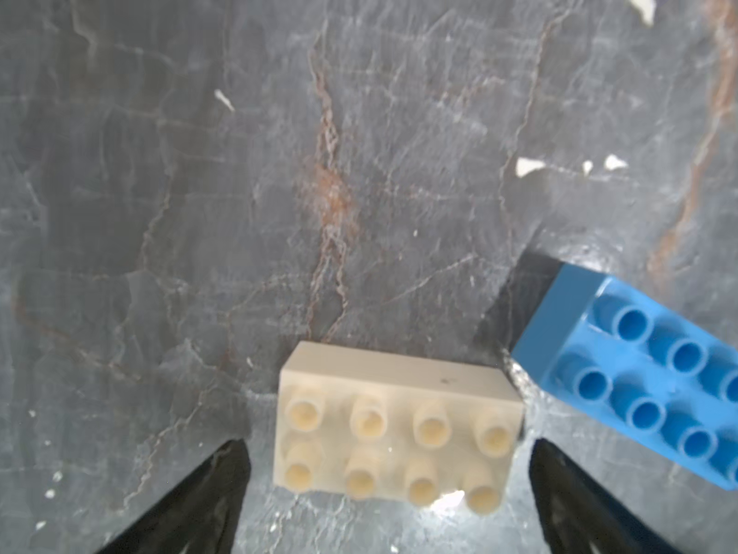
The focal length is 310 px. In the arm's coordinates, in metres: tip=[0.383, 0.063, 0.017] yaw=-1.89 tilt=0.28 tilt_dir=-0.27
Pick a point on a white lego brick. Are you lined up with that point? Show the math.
White lego brick: pixel (399, 422)
Going straight down, the gripper lands at: (395, 454)
Offset right in the picture ~ 0.001 m
Offset up in the picture ~ 0.018 m
Picture right, in the arm's axes = (cos(yaw), sin(yaw)) = (cos(-1.89), sin(-1.89)) = (-0.314, -0.949)
Picture up, in the arm's axes = (-sin(yaw), cos(yaw)) = (0.949, -0.314)
Move = offset right * picture right + offset up * picture up = 0.001 * (-0.314, -0.949) + 0.018 * (0.949, -0.314) = (0.017, -0.007) m
Goal = tip + move = (0.383, 0.063) + (0.017, -0.007) = (0.400, 0.056) m
Length of the move = sqrt(0.017**2 + (-0.007)**2) = 0.018 m
Lined up (within 0.02 m)? 0.018 < 0.02, so yes
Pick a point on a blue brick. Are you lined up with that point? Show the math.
Blue brick: pixel (662, 378)
Going straight down, the gripper lands at: (395, 454)
Offset right in the picture ~ 0.066 m
Offset up in the picture ~ 0.029 m
Picture right, in the arm's axes = (cos(yaw), sin(yaw)) = (cos(-1.89), sin(-1.89)) = (-0.314, -0.949)
Picture up, in the arm's axes = (-sin(yaw), cos(yaw)) = (0.949, -0.314)
Move = offset right * picture right + offset up * picture up = 0.066 * (-0.314, -0.949) + 0.029 * (0.949, -0.314) = (0.007, -0.072) m
Goal = tip + move = (0.383, 0.063) + (0.007, -0.072) = (0.390, -0.009) m
Length of the move = sqrt(0.007**2 + (-0.072)**2) = 0.072 m
Lined up (within 0.02 m)? 0.072 >= 0.02, so no
